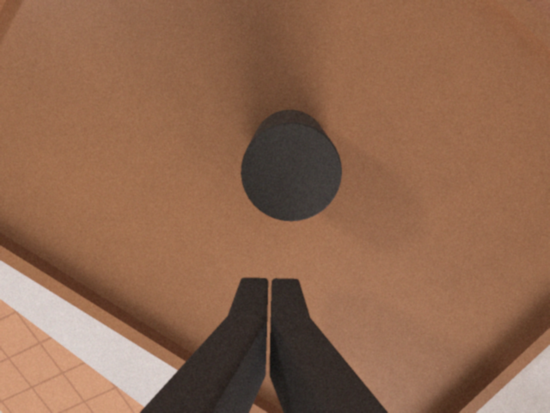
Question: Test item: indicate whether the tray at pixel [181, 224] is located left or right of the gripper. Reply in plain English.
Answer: To bring the tool in line with the tray at pixel [181, 224], nudge it left.

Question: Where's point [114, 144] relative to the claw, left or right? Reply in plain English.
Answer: Compared with the jaws, point [114, 144] is off to the left.

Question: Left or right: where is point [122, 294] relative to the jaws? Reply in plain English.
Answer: From the hand's current position, point [122, 294] is to the left.

